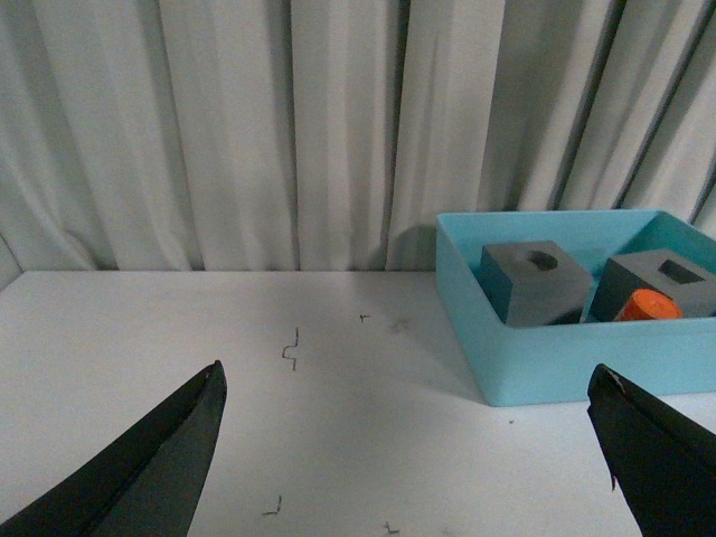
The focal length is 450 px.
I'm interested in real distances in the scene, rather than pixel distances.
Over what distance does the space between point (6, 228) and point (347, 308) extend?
0.461 meters

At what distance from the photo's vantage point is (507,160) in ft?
1.866

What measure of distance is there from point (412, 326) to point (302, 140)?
25.5 centimetres

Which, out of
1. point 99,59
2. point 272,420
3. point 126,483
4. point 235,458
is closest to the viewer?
point 126,483

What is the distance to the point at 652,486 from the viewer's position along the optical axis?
8.1 centimetres

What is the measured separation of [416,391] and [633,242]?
399 mm

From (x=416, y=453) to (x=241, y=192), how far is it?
0.372 m

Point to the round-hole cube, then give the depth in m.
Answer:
(537, 281), 0.467 m

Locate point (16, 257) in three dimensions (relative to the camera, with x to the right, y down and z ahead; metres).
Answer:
(-0.471, -0.024, 0.609)

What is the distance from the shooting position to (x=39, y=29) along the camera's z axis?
46.5cm

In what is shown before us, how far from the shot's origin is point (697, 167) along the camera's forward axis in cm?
56.7

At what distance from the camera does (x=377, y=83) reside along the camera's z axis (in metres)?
0.497

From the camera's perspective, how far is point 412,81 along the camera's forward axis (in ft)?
1.598

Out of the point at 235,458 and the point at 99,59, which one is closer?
the point at 235,458

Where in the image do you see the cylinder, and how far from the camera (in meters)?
(648, 305), 0.438 meters

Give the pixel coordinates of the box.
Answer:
(526, 358)

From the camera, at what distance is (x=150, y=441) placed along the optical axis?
0.074 meters

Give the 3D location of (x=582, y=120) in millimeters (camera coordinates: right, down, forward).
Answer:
(278, -192, 549)

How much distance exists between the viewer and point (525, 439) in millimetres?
399

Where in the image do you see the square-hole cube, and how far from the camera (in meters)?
[666,283], 0.471 meters

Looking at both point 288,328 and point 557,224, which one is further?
point 557,224
